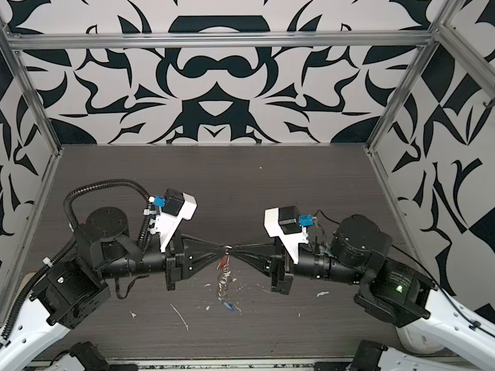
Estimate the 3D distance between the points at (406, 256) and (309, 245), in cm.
15.8
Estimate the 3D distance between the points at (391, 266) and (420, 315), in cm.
7.4
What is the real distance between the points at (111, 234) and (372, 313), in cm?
38.6
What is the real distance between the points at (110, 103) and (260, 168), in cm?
56.4
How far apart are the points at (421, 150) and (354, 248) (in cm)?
75.6
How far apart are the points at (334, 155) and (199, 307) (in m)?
0.748
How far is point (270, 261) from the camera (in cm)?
51.3
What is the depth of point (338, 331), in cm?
82.4
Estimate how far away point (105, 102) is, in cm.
113.8
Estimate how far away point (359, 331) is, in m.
0.819
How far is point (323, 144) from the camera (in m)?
1.278
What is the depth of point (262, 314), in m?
0.852
